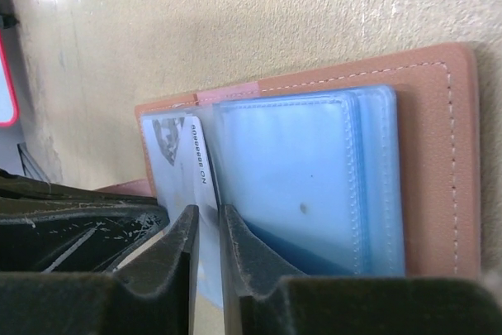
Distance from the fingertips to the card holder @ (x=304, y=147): 6.1 cm.
